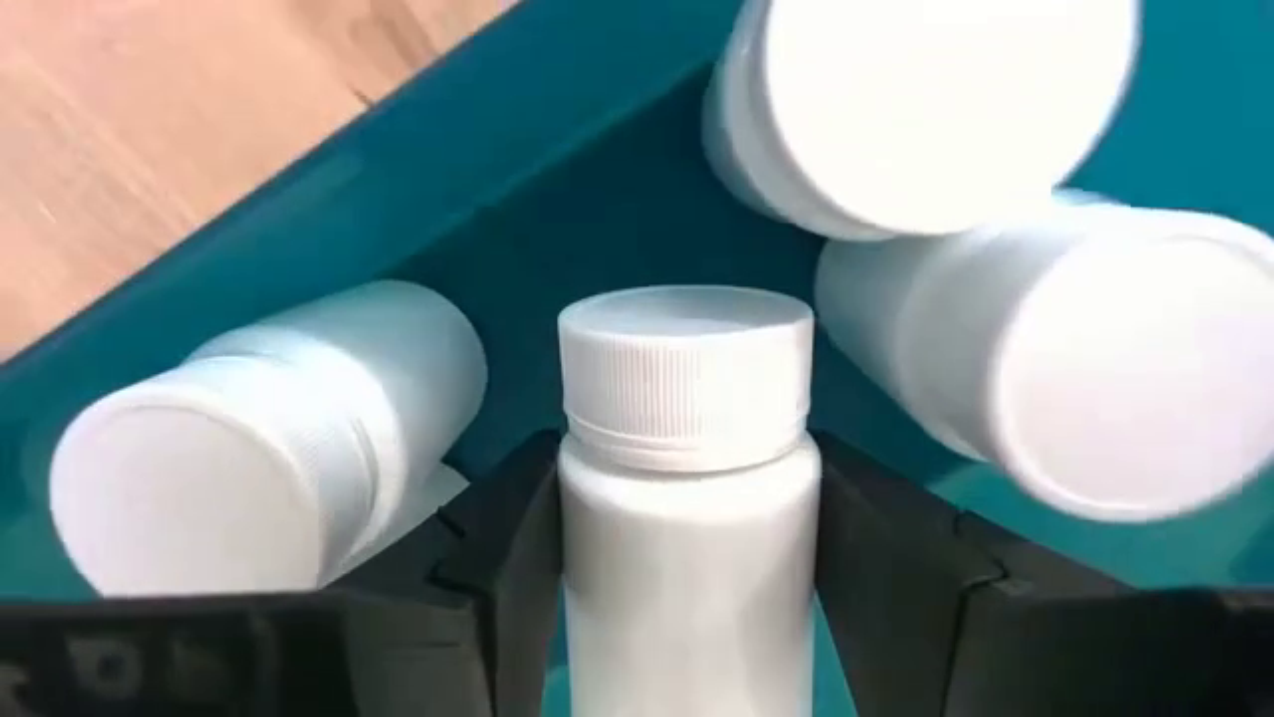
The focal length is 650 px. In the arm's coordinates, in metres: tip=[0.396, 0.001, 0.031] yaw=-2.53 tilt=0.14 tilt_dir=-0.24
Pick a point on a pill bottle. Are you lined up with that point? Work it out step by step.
Pill bottle: pixel (687, 459)
Spot straight below the gripper: (696, 463)
Offset right in the picture ≈ -0.001 m
Offset up in the picture ≈ 0.013 m
Picture right, in the arm's axes = (cos(yaw), sin(yaw)) = (cos(-2.53), sin(-2.53)) = (-0.819, -0.574)
Picture up, in the arm's axes = (-sin(yaw), cos(yaw)) = (0.574, -0.819)
Move = offset right × picture right + offset up × picture up = -0.001 × (-0.819, -0.574) + 0.013 × (0.574, -0.819) = (0.008, -0.010) m
Goal = tip + move = (0.396, 0.001) + (0.008, -0.010) = (0.404, -0.009) m
Length of the move = √(0.008² + (-0.010)²) = 0.013 m
Lined up (within 0.02 m)? 0.013 < 0.02, so yes
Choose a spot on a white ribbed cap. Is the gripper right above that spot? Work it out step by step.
White ribbed cap: pixel (687, 357)
Spot straight below the gripper: (696, 463)
Offset right in the picture ≈ -0.002 m
Offset up in the picture ≈ 0.026 m
Picture right, in the arm's axes = (cos(yaw), sin(yaw)) = (cos(-2.53), sin(-2.53)) = (-0.819, -0.574)
Picture up, in the arm's axes = (-sin(yaw), cos(yaw)) = (0.574, -0.819)
Move = offset right × picture right + offset up × picture up = -0.002 × (-0.819, -0.574) + 0.026 × (0.574, -0.819) = (0.017, -0.020) m
Goal = tip + move = (0.396, 0.001) + (0.017, -0.020) = (0.413, -0.019) m
Length of the move = √(0.017² + (-0.020)²) = 0.026 m
Lined up (within 0.02 m)? 0.026 ≥ 0.02, so no
